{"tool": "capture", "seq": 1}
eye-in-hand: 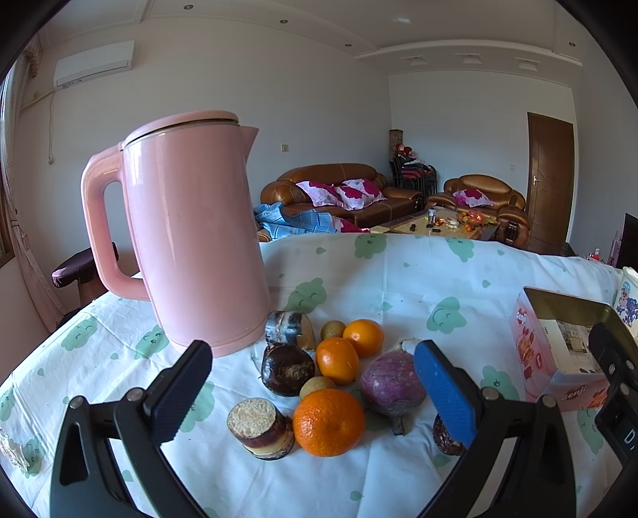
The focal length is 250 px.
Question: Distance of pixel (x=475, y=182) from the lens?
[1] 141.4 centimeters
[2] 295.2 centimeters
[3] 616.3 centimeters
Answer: 2

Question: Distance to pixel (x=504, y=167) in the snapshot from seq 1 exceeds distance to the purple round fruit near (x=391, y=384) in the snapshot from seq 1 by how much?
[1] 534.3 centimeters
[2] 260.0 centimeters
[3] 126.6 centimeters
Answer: 2

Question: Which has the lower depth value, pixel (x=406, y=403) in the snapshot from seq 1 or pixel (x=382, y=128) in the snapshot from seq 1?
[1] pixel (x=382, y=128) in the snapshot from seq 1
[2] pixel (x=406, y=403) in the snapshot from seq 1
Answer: 2

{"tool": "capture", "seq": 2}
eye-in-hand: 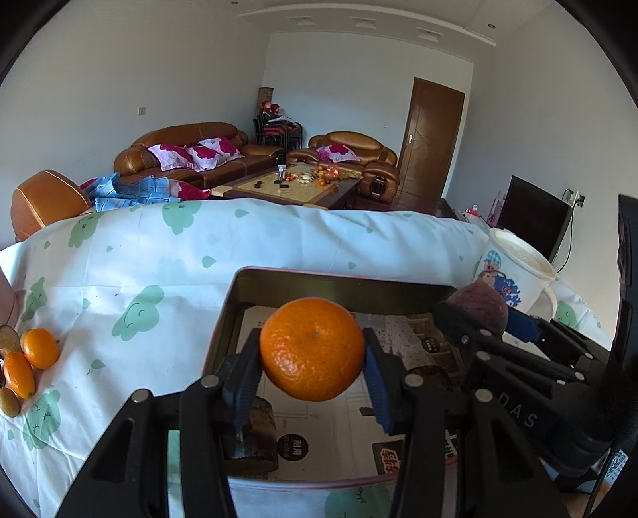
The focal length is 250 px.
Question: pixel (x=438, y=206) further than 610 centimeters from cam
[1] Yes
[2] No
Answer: 2

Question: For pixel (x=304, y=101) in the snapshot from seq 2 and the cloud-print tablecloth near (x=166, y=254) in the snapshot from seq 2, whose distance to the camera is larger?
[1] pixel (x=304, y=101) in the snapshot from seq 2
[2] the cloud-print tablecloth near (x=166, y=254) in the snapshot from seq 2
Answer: 1

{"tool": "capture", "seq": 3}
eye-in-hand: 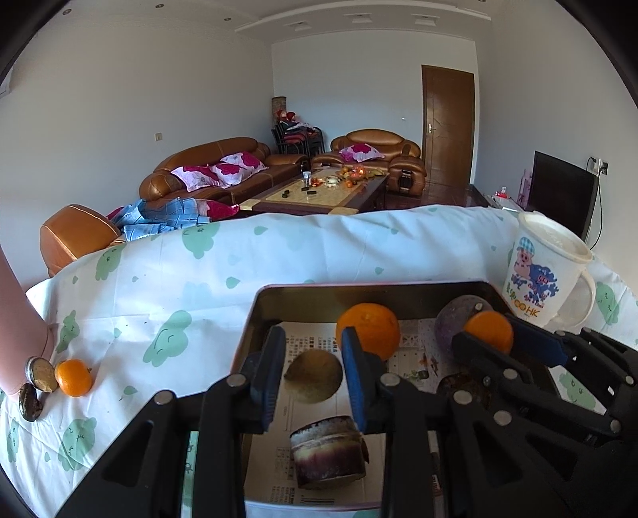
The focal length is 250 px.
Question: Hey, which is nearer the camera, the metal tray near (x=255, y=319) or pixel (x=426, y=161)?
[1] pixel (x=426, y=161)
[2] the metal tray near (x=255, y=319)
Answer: 2

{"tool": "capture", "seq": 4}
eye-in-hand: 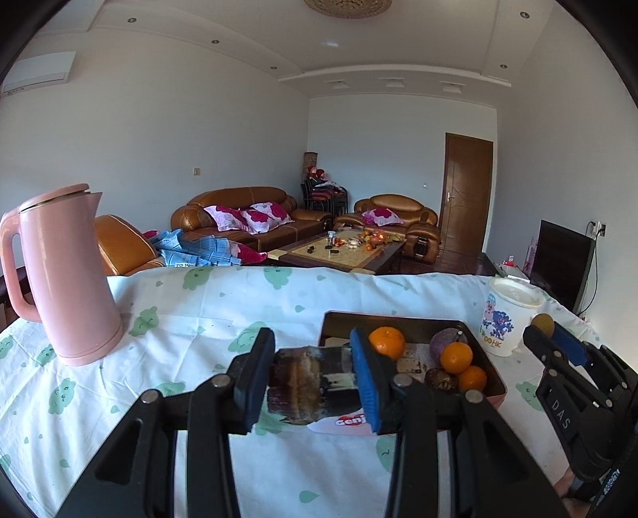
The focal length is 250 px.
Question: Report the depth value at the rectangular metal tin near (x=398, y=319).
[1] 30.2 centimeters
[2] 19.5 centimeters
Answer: 1

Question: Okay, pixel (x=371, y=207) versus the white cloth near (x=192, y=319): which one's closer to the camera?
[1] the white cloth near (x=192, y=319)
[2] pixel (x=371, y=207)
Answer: 1

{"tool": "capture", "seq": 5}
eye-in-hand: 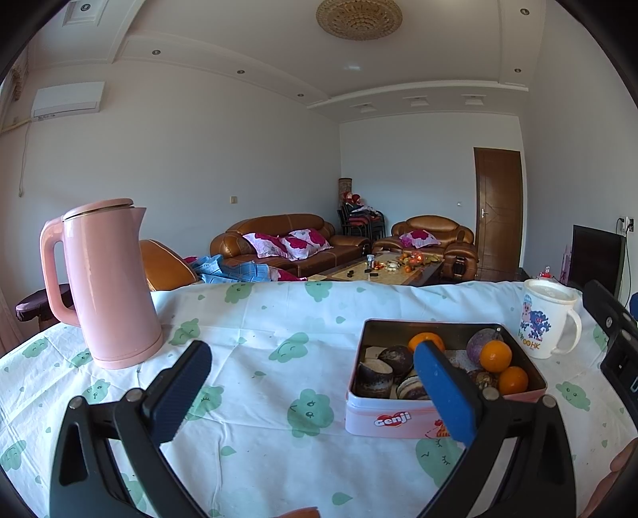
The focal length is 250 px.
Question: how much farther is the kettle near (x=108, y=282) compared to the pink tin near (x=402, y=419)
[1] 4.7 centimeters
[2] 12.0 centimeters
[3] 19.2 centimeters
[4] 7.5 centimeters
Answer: 4

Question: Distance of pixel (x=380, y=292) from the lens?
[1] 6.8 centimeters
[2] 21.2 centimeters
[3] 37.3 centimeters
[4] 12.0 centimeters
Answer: 3

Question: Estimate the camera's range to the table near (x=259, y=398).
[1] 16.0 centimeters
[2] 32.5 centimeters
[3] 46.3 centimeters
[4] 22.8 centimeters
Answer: 4

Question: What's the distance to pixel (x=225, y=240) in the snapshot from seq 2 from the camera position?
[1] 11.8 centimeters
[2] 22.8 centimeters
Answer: 2

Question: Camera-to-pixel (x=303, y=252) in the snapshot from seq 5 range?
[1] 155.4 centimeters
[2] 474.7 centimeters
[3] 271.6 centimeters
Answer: 3

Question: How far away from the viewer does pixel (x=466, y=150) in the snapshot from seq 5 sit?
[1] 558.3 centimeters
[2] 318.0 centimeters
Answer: 2

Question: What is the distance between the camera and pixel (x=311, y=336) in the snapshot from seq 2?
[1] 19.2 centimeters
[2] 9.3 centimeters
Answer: 2

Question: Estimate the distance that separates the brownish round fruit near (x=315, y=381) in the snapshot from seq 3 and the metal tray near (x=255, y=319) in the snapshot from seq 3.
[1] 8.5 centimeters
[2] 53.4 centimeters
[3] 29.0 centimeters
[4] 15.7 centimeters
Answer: 1

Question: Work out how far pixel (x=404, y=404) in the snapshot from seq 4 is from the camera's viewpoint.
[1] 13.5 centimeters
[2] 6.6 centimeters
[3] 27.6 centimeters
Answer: 2

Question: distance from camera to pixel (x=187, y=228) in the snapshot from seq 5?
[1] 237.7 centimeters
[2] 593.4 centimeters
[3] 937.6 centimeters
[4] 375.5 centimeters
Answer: 1

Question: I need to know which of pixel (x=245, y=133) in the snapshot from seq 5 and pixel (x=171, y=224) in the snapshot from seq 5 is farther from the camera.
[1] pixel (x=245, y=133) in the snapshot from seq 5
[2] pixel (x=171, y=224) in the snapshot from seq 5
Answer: 1

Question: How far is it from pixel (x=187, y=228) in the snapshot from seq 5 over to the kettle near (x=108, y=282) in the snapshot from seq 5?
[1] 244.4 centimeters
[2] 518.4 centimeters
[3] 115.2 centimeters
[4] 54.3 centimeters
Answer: 1

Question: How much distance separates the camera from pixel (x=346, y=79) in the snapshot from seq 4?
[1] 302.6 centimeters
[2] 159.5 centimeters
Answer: 1

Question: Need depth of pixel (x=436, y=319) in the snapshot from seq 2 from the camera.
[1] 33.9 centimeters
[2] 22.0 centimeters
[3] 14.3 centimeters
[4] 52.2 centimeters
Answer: 3

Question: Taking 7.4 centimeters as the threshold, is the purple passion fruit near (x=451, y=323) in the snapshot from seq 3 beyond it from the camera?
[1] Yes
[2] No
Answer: 1

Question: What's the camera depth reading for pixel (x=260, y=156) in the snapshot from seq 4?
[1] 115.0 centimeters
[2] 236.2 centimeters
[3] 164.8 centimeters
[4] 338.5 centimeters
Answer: 4

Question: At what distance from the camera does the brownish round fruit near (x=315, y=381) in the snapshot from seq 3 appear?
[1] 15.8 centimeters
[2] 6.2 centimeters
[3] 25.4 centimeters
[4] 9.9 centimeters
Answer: 4

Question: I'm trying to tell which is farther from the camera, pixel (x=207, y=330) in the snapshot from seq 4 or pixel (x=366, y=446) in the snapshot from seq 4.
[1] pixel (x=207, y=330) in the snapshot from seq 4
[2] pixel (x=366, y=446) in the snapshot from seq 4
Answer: 1

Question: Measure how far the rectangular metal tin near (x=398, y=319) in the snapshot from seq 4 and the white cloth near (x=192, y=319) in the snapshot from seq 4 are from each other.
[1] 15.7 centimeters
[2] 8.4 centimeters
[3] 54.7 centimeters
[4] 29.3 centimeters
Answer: 4

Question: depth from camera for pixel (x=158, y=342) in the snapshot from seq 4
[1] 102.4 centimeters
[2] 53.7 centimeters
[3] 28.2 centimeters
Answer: 3

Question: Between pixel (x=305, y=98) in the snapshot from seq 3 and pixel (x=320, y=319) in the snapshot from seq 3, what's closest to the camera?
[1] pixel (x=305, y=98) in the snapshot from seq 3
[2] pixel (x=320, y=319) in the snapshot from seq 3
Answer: 2

